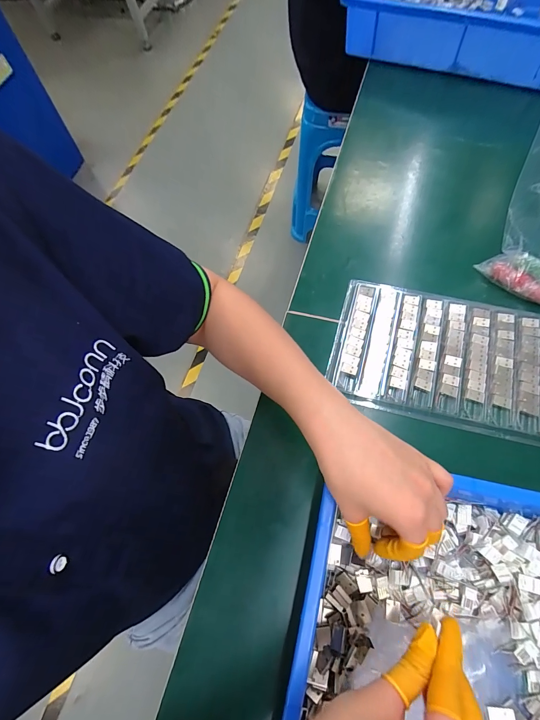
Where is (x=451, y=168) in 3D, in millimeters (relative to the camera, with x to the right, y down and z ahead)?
(283, -278, 517)

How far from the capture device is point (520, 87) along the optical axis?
1.924 feet

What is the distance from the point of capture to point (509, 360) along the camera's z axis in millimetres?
344

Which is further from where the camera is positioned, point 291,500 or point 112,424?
point 291,500

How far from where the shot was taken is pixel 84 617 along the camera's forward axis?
22.0 cm

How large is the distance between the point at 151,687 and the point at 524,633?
1123 millimetres

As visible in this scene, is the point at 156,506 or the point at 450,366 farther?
the point at 450,366

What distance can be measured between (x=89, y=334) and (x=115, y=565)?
0.556ft

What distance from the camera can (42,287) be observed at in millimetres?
191

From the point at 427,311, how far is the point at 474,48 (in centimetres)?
50.2

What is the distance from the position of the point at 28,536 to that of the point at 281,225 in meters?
1.950

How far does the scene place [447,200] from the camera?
0.485m

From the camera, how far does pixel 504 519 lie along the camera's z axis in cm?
24.5

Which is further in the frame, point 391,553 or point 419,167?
point 419,167

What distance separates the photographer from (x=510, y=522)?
24.0cm

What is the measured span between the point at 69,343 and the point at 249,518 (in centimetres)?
22.0

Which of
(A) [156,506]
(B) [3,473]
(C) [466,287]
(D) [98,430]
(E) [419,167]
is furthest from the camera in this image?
(E) [419,167]

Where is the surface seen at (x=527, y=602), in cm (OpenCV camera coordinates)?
(21.6, 20.5, 21.8)

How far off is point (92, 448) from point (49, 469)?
0.026 m

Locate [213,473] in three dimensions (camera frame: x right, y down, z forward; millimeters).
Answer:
(-71, 159, 409)

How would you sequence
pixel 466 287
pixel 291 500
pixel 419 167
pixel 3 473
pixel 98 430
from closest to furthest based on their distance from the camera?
pixel 3 473, pixel 98 430, pixel 291 500, pixel 466 287, pixel 419 167

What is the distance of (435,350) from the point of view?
0.363 m

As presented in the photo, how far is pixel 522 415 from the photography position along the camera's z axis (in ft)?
1.030
